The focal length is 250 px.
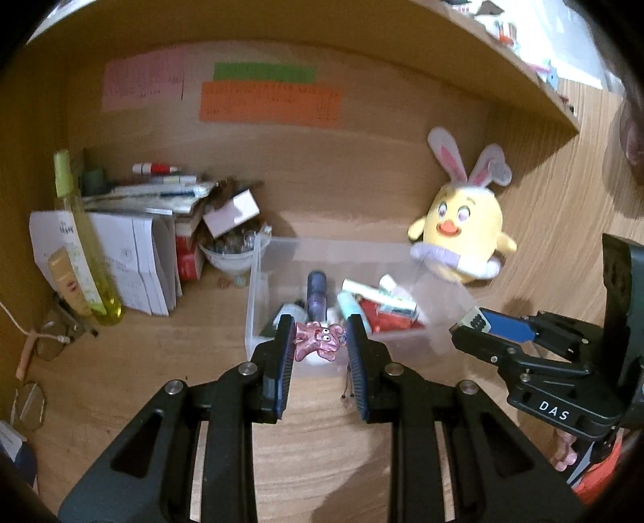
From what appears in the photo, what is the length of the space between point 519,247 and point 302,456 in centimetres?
45.7

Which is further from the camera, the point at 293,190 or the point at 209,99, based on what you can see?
the point at 293,190

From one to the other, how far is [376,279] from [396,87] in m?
0.316

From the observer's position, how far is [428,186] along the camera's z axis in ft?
1.423

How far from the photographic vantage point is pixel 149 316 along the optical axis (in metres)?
0.256

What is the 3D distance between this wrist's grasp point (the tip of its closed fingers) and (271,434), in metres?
0.137

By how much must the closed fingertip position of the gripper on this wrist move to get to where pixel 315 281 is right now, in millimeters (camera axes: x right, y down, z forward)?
(-7, -8, 189)

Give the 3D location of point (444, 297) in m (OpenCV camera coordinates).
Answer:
(0.172, 0.051, 0.313)

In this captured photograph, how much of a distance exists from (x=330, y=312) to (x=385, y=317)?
0.231 feet

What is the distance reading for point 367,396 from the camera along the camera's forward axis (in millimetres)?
69

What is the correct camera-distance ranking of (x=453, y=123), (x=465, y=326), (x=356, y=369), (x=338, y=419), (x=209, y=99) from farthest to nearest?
(x=453, y=123) → (x=209, y=99) → (x=338, y=419) → (x=465, y=326) → (x=356, y=369)

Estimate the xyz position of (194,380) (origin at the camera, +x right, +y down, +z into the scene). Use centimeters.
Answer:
(-12.8, 12.2, 20.6)

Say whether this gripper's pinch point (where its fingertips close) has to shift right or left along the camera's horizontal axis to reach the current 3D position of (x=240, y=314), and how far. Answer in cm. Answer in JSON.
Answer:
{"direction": "left", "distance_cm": 10.1}

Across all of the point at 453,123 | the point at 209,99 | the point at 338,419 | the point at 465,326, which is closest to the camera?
the point at 465,326

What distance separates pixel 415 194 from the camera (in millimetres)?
439

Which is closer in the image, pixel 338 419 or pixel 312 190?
pixel 338 419

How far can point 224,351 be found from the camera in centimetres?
24.3

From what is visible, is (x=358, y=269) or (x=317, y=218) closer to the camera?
(x=358, y=269)

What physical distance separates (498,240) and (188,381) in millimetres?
468

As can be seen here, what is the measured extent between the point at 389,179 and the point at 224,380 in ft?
1.363

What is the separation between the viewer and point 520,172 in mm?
319

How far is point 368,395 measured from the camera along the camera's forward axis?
0.227ft

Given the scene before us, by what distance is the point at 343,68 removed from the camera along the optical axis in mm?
284

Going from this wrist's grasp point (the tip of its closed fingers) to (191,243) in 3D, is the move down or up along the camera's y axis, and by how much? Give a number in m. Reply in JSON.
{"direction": "up", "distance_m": 0.058}

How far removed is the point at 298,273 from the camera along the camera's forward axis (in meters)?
0.340

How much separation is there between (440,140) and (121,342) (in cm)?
56.3

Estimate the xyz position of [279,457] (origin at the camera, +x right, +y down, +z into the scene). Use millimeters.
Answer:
(-36, 168, 160)
